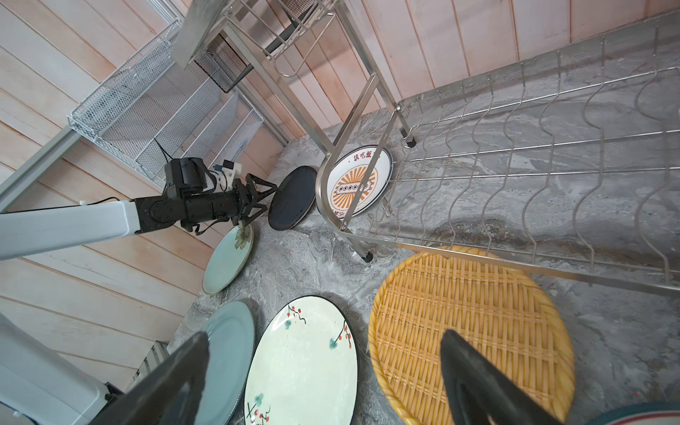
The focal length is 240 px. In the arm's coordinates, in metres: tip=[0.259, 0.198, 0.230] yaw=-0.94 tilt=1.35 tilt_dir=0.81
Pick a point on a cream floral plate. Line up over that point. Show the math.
Cream floral plate: at (305, 360)
Going straight down, the gripper lands at: (466, 417)
Error right in the picture ≈ -0.184 m
Error up in the picture ≈ 0.074 m
Picture right, in the arm's axes = (cos(yaw), sin(yaw)) = (cos(-0.94), sin(-0.94)) = (0.590, -0.808)
Picture up, in the arm's axes = (-sin(yaw), cos(yaw)) = (0.808, 0.590)
Move = error right × picture right + error up × picture up = -0.184 × (0.590, -0.808) + 0.074 × (0.808, 0.590) = (-0.049, 0.192) m
Goal = tip + move = (0.259, 0.198) + (-0.049, 0.192) = (0.210, 0.390) m
Length of the move = √((-0.049)² + 0.192²) = 0.198 m
Already lined up (within 0.02 m)? 0.198 ≥ 0.02, so no
